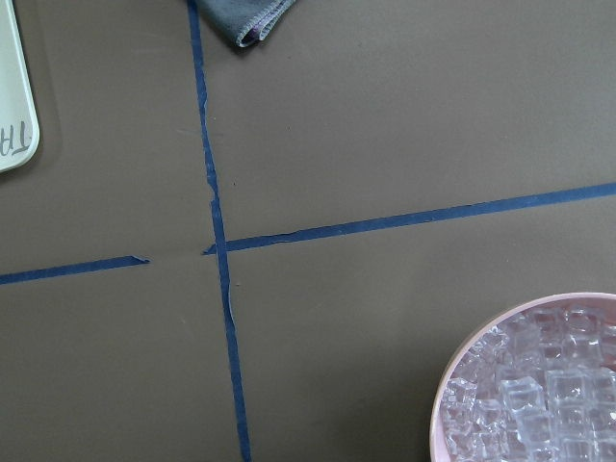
point [555, 339] camera distance	33 cm.
measured distance point [555, 339] to point [179, 24]	44 cm.
camera depth of point [140, 80]	44 cm.
point [179, 24] camera depth	44 cm.
distance from camera to point [234, 325]	42 cm.
